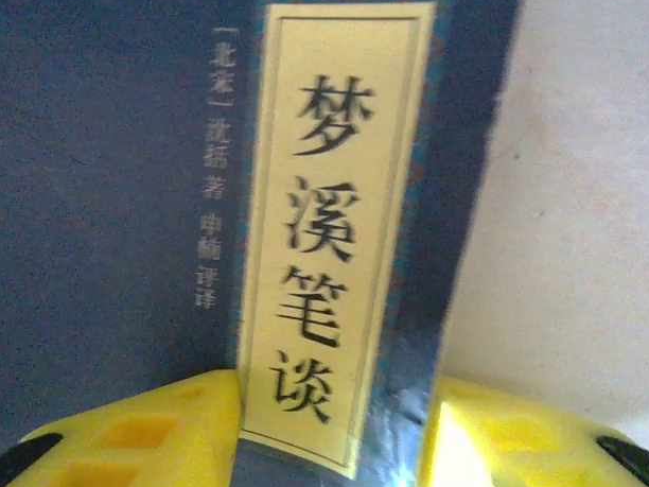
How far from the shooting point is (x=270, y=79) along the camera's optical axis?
80mm

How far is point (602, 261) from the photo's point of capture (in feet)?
0.23

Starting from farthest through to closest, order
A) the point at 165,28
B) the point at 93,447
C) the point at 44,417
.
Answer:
the point at 44,417
the point at 165,28
the point at 93,447

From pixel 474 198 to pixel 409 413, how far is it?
0.04 metres

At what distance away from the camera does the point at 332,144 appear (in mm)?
79

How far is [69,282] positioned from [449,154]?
3.75 inches

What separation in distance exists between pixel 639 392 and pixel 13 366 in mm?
148

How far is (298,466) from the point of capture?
0.09 meters

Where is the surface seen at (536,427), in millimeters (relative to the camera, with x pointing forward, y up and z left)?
(69, -30, -35)

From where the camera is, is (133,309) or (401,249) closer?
(401,249)

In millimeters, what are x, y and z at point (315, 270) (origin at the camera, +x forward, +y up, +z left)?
(85, -5, 2)

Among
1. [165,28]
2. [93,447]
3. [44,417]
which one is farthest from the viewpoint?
[44,417]

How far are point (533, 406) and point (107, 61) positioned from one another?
108 mm

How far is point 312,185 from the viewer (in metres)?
0.08

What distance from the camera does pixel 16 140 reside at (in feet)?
0.33

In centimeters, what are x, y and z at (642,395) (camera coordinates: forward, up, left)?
(7.3, -2.6, -5.5)

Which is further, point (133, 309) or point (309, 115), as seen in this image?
point (133, 309)

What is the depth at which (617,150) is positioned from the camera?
6.6 centimetres

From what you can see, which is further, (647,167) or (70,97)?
(70,97)

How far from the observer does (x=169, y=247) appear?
3.71 inches

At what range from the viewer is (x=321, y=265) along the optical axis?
84mm

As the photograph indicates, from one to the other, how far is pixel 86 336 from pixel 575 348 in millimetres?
110

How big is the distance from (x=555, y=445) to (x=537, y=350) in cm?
1.8
